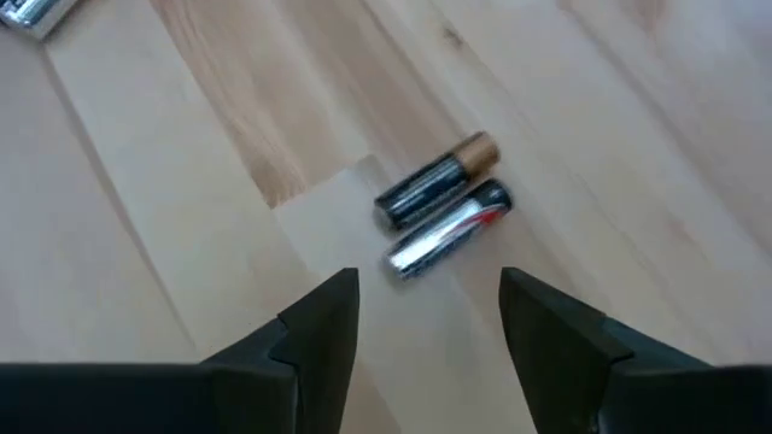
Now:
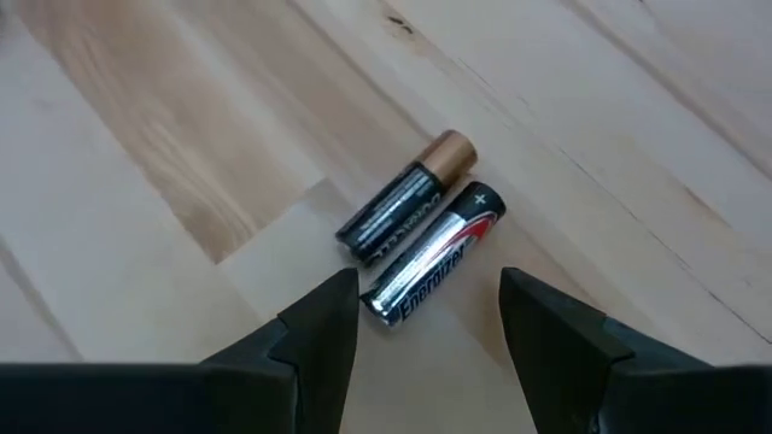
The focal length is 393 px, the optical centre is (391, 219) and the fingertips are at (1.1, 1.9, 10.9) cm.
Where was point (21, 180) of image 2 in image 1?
[120, 112]
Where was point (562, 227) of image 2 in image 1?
[558, 226]
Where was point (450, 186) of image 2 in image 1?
[474, 176]
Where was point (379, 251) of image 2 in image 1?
[408, 218]
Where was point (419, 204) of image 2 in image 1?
[447, 186]
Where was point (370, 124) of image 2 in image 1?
[416, 115]
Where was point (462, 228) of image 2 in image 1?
[476, 213]
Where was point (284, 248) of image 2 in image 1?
[329, 205]
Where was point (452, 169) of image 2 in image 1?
[478, 163]
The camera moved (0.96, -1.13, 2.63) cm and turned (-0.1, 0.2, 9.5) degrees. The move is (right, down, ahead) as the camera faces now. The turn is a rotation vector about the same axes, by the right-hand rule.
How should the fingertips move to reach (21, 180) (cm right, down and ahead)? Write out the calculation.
Match in image 1: (120, 112)
Lens distortion: small
With the camera's turn undone = (120, 112) rotated by (0.1, -0.2, -9.5) degrees = (104, 157)
Shift in x = 104 - 21 = 83 px
Pixels from centre = 104 - 391 = -287 px
Depth = (focal length * move right - pixels from centre * move ahead) / shift = (393 * 0.96 - (-287) * 2.63) / 83 = (377.28 - (-754.81)) / 83 = 1132.09 / 83 = 13.6 cm
Right of the camera ~ -13.0 cm
Down from the camera ~ -1.4 cm
From the fingertips = (right, down, depth) - fingertips = (-13.0, -1.4, 13.6) - (1.1, 1.9, 10.9) = (-14.1, -3.3, 2.7) cm
Would the fingertips close on that exact spot? no
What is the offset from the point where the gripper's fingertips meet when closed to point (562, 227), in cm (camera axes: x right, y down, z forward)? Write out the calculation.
Match in image 1: (558, 226)
Lens distortion: small
With the camera's turn undone = (558, 226) rotated by (0.1, -0.2, -9.5) degrees = (555, 198)
Shift in y = 198 - 227 = -29 px
Pixels from centre = 198 - 219 = -21 px
Depth = (focal length * move down - pixels from centre * move ahead) / shift = (393 * (-1.13) - (-21) * 2.63) / (-29) = (-444.09 - (-55.23)) / (-29) = -388.86 / (-29) = 13.4 cm
Right of the camera = (x - centre x) * depth / focal length = (562 - 391) * 13.4 / 393 = 5.8 cm
Down from the camera = (y - centre y) * depth / focal length = (227 - 219) * 13.4 / 393 = 0.3 cm
From the fingertips = (right, down, depth) - fingertips = (5.8, 0.3, 13.4) - (1.1, 1.9, 10.9) = (4.7, -1.6, 2.5) cm
Would the fingertips close on that exact spot? no
